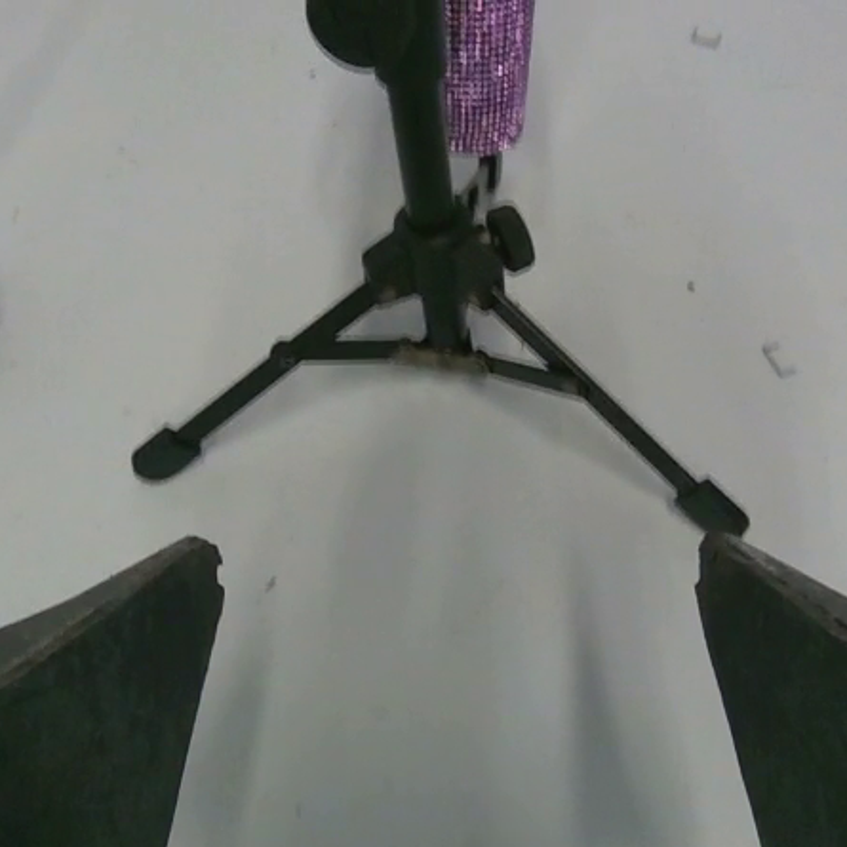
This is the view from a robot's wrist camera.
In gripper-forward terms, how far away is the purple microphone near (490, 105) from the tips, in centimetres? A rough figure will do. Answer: 17
